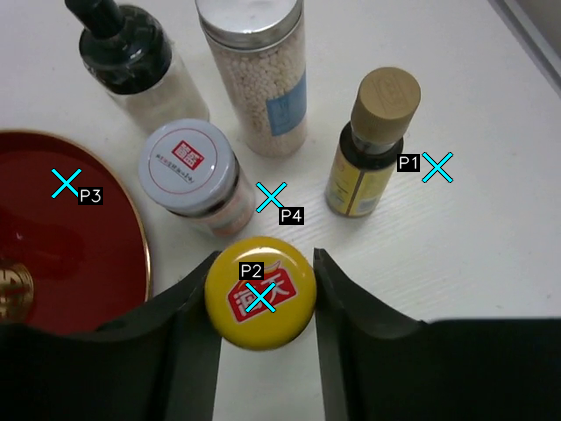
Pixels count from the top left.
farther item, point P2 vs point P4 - point P4
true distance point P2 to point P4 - 20.7 centimetres
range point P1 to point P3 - 33.9 centimetres
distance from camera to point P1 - 30.0 centimetres
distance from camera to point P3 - 32.0 centimetres
